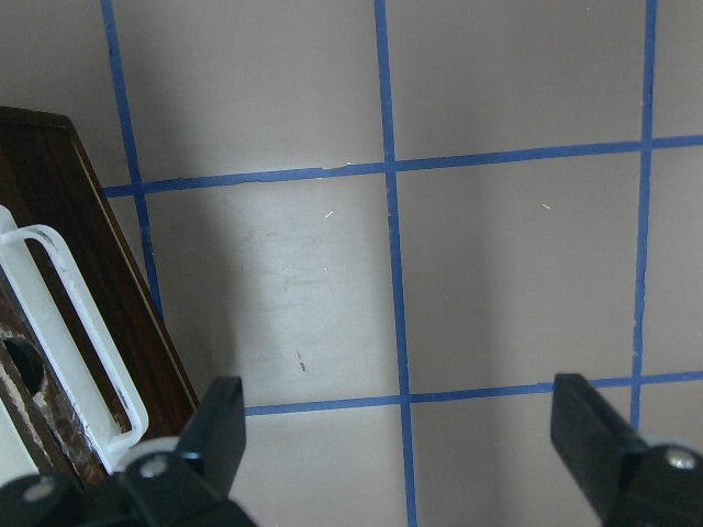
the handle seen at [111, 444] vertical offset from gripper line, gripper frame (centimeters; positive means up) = -12.4
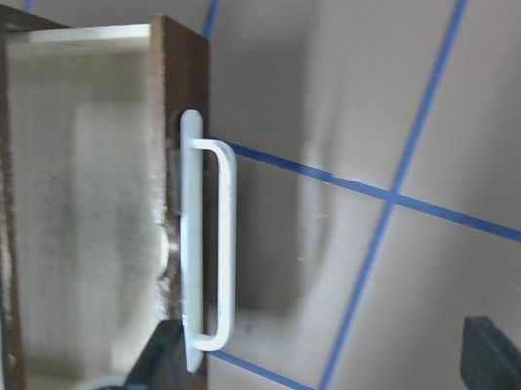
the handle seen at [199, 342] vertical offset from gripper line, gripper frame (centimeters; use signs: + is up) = -10.1
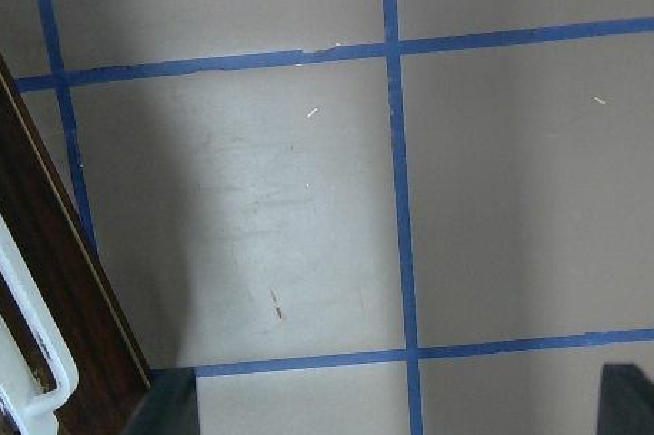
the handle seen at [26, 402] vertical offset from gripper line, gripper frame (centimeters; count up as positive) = -10.0
